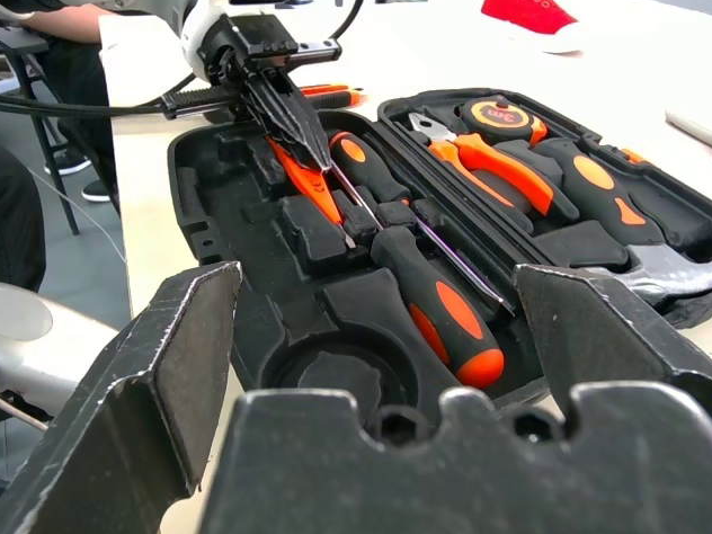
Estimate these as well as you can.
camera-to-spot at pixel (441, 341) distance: 18.5 centimeters.
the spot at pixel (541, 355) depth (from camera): 9.1 centimeters.
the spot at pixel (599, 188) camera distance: 26.9 centimeters.
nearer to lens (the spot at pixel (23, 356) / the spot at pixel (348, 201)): The spot at pixel (348, 201).
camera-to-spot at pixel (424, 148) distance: 28.5 centimeters.
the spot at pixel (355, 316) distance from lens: 18.9 centimeters.
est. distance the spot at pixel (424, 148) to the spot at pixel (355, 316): 14.4 centimeters.
